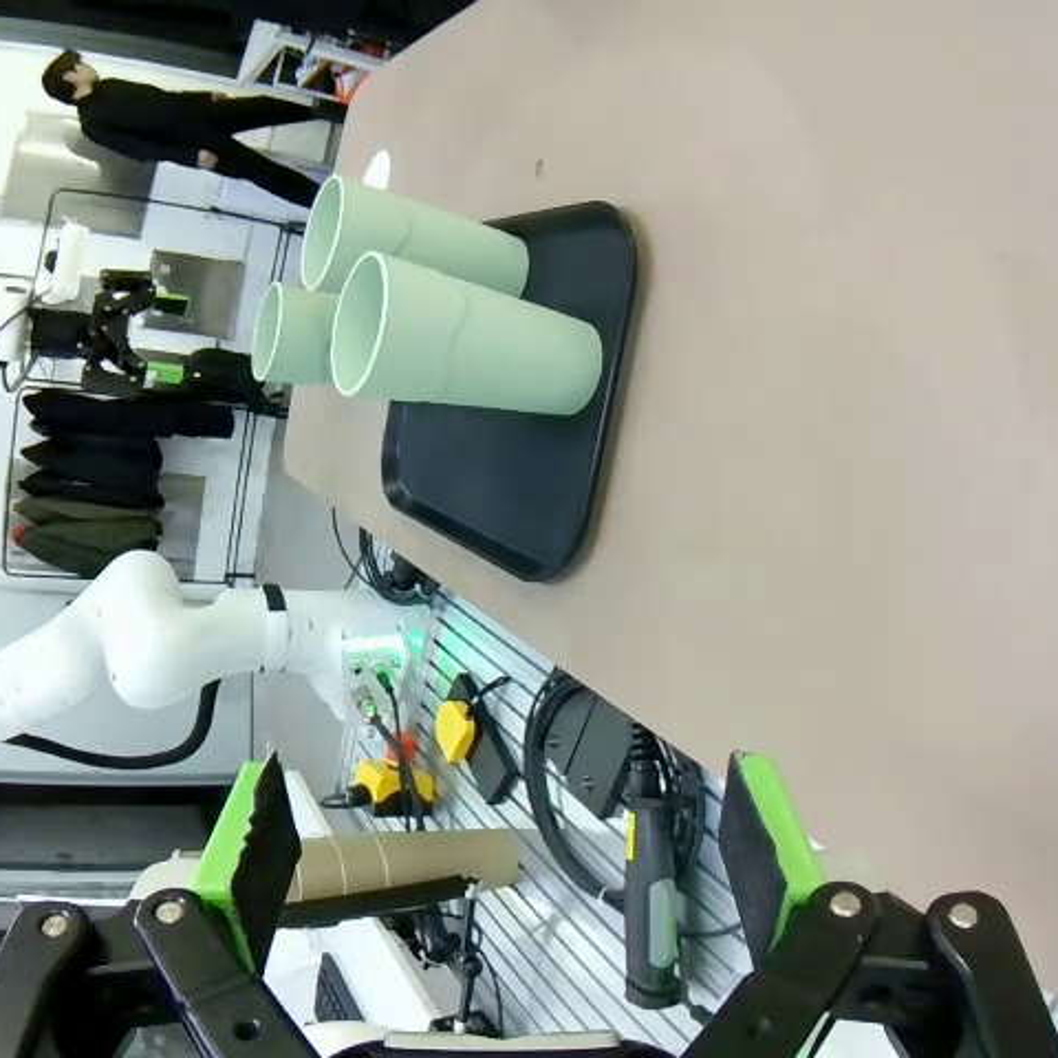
[INFO] width (the cup @ (426, 336)): 72 mm
[INFO] the black tray depth (from camera): 605 mm
[INFO] the cup @ (426, 336) longest dimension: 172 mm
[INFO] point-to-point distance the black tray @ (505, 483)–the cup @ (426, 336): 190 mm
